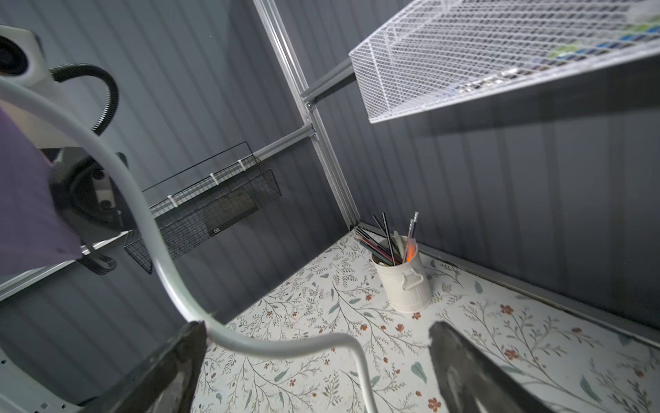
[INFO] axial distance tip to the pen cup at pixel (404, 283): 26.0 centimetres
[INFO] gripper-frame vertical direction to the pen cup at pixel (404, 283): down
